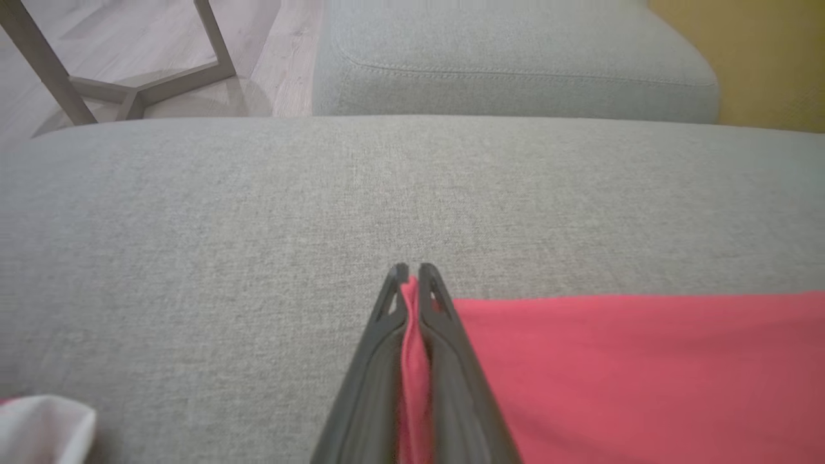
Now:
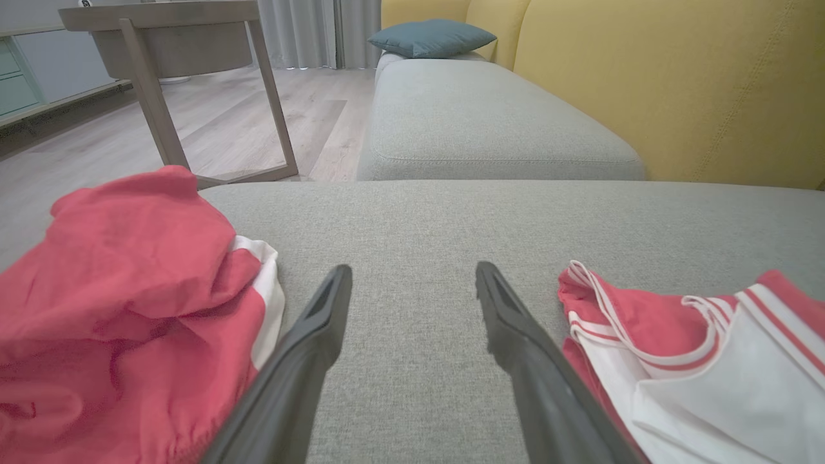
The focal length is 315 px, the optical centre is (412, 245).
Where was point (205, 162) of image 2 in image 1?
[109, 58]
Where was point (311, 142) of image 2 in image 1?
[252, 26]
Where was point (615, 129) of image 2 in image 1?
[679, 31]
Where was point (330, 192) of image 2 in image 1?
[253, 155]
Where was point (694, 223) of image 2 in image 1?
out of view
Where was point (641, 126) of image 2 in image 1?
[723, 31]
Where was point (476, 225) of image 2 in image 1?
[575, 262]
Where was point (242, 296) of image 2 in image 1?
out of view
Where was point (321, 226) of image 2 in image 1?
[225, 271]
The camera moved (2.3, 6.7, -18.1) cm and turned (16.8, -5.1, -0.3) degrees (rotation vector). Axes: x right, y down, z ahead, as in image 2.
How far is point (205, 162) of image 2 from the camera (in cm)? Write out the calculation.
Same point in image 1: (109, 58)
Lens distortion: too large to triangulate
Estimated depth ≈ 132.9 cm
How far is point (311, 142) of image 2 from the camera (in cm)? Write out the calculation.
Same point in image 1: (252, 26)
Lens distortion: small
With the camera's turn undone = (252, 26) rotated by (-16.8, 5.1, 0.3) degrees = (305, 147)
Shift in x = 305 − 311 = -6 px, too small to triangulate
Estimated depth ≈ 153.1 cm
